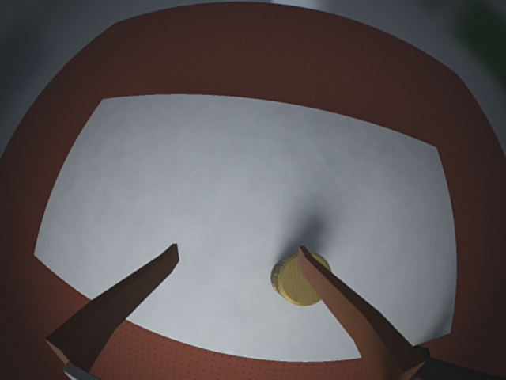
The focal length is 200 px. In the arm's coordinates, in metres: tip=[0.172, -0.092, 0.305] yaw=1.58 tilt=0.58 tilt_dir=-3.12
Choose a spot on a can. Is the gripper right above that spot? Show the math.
Can: pixel (295, 280)
Where the gripper would land: (245, 263)
Gap right in the picture ≈ 0.067 m
Gap up in the picture ≈ -0.027 m
Picture right, in the arm's axes = (cos(yaw), sin(yaw)) = (cos(1.58), sin(1.58)) = (-0.009, 1.000)
Picture up, in the arm's axes = (-sin(yaw), cos(yaw)) = (-1.000, -0.009)
Move = gap right · picture right + gap up · picture up = 0.067 · (-0.009, 1.000) + (-0.027) · (-1.000, -0.009) = (0.026, 0.067) m
Target = tip + move = (0.172, -0.092) + (0.026, 0.067) = (0.198, -0.025) m
Length of the move = √(0.026² + 0.067²) = 0.072 m
Lined up (within 0.02 m)? 0.072 ≥ 0.02, so no
